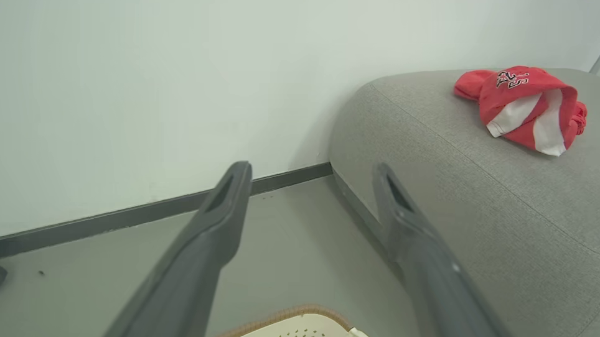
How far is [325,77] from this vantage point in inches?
25.00

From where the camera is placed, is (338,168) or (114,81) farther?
(338,168)

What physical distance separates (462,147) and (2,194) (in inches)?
28.89

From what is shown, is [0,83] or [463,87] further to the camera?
[463,87]

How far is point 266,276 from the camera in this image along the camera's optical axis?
604 mm

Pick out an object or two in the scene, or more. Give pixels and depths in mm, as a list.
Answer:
- crumpled jersey [523,107]: 420 mm
- couch [501,209]: 404 mm

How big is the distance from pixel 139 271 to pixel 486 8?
97.4 cm

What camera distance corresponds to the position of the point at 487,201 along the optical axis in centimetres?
41.9

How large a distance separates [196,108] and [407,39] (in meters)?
0.485

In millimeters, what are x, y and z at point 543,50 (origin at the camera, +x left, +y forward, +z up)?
(-838, 980, 406)

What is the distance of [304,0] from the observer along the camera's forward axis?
510 mm

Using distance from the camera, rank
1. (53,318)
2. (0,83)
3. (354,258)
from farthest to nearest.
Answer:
(354,258) > (53,318) > (0,83)

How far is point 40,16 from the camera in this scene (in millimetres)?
365

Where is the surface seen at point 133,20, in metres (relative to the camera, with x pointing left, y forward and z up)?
(0.232, 0.416, 0.206)

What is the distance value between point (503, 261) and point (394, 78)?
1.308 feet

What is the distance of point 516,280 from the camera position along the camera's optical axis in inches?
15.31

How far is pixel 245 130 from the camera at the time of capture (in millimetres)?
629

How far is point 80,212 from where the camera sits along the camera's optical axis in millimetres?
567
